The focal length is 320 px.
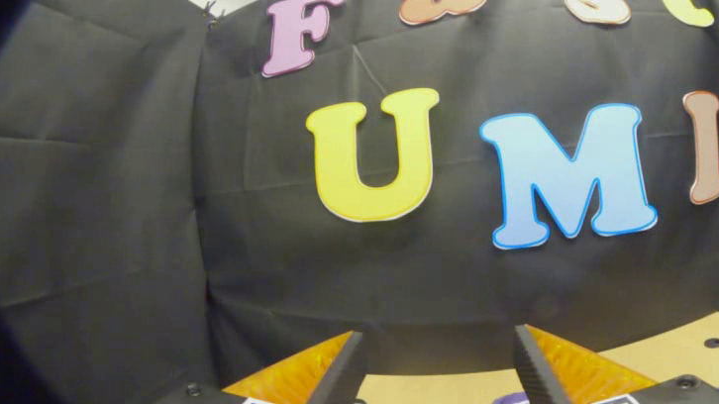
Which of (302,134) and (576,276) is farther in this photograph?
(302,134)

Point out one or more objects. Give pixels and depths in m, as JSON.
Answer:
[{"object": "light wooden worktop", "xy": [678, 350], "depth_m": 0.380}]

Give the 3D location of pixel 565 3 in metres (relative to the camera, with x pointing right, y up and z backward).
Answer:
(0.551, 0.669, -0.598)

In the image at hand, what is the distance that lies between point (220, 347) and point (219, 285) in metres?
0.293

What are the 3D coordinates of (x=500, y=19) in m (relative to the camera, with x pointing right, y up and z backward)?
(0.363, 0.593, -0.689)

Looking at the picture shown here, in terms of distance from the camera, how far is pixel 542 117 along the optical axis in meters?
0.634

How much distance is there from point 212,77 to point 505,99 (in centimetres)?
111.1

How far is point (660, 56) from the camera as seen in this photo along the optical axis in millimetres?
496

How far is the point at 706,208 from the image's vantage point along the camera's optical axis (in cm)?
45.7

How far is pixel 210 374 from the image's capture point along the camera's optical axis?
93.7 cm

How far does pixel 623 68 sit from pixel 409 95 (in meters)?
0.610

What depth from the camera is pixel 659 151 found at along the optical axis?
51.8cm

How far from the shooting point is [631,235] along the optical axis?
54.7cm

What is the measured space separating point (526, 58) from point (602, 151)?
0.337 meters

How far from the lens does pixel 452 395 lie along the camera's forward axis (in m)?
0.588

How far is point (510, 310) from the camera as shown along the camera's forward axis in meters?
0.658

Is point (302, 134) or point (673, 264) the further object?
point (302, 134)
